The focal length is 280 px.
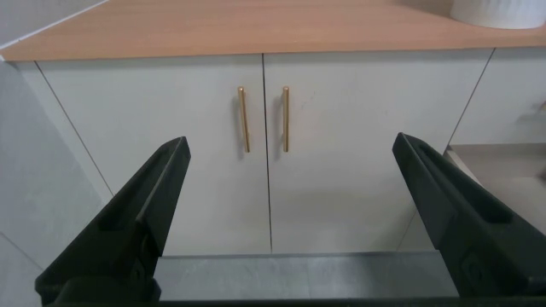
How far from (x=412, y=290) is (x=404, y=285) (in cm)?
2.7

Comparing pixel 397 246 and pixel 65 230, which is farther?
pixel 397 246

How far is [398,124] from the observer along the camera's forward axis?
584 millimetres

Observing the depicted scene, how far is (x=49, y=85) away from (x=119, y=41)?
15.8 centimetres

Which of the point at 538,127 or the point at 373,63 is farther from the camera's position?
the point at 538,127

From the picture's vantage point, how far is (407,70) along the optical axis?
0.502 m

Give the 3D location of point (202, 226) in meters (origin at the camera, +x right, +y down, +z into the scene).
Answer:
(-0.200, 0.203, 0.815)

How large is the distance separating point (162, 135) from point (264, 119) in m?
0.220

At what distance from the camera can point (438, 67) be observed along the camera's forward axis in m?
0.501

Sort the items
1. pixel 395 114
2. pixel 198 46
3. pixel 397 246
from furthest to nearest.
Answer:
pixel 397 246 → pixel 395 114 → pixel 198 46

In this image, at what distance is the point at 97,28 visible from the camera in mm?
569

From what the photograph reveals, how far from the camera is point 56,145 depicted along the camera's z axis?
573mm

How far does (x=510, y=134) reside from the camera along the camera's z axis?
0.616 meters

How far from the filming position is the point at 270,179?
27.15 inches

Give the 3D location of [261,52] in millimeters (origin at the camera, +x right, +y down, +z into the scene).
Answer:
(-16, -177, 469)

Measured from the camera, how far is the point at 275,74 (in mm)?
504

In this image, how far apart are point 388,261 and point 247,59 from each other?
0.907 m

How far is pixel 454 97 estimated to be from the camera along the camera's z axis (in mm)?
544

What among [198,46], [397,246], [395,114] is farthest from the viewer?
[397,246]

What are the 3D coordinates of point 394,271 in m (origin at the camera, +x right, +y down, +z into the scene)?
(0.443, 0.411, 0.990)

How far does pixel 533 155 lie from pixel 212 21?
2.688 feet

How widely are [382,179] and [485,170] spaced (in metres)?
0.264

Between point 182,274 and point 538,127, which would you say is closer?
point 538,127
